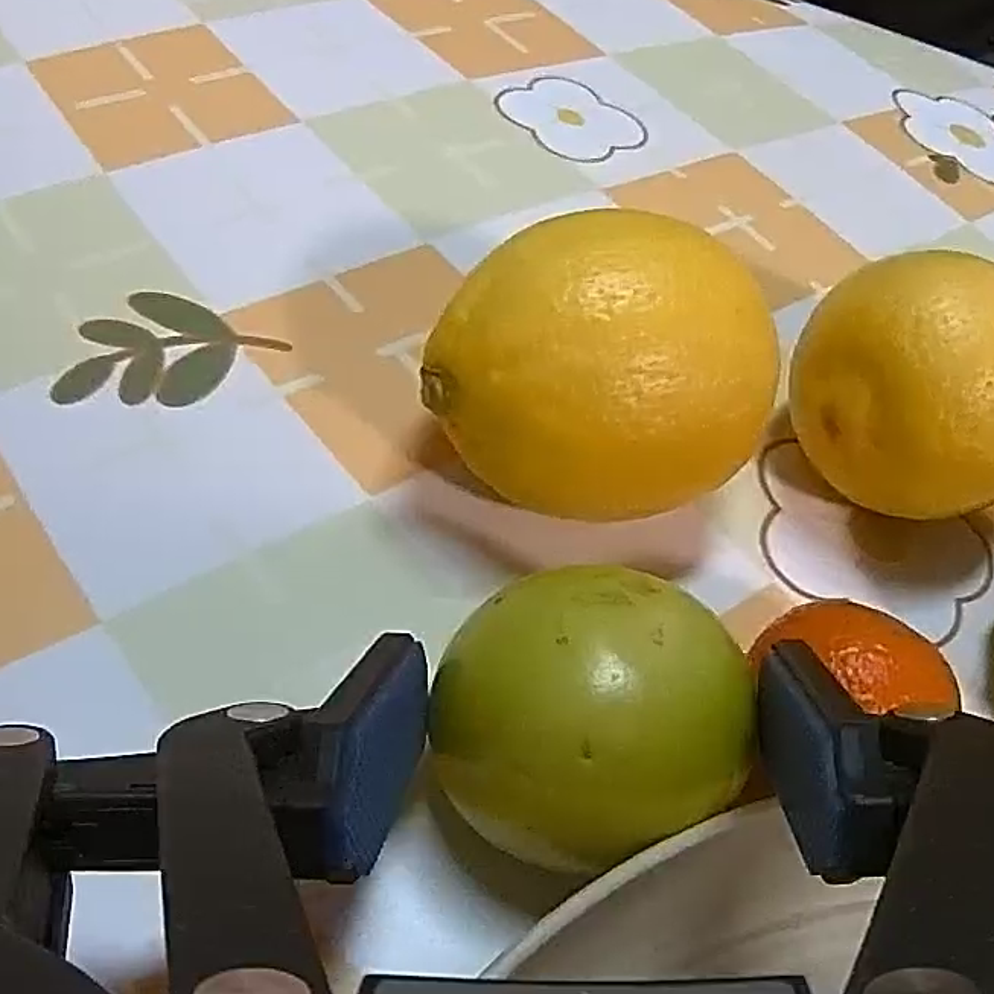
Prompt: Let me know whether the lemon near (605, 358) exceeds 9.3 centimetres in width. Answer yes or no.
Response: No.

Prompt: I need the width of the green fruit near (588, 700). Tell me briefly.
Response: Maybe 4.3 centimetres.

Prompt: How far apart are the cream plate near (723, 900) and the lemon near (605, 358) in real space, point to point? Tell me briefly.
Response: 8.7 centimetres or so.

